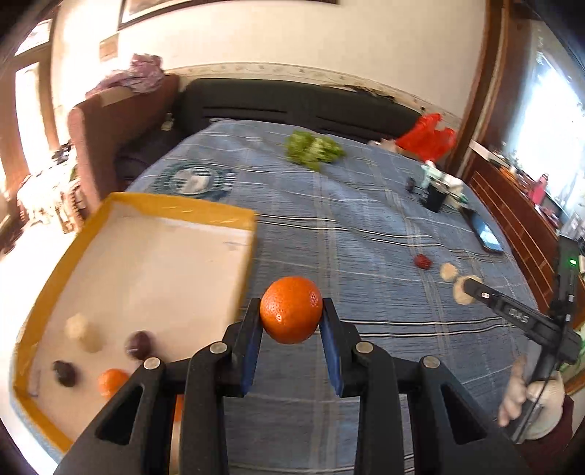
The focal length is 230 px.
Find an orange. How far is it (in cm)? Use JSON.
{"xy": [291, 306], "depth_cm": 9.9}
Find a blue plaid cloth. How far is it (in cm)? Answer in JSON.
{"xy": [346, 226], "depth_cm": 32.5}
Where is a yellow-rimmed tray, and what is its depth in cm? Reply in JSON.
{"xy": [161, 264], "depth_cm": 23.3}
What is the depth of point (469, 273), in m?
0.281
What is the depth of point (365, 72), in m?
1.194
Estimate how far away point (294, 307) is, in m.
0.099
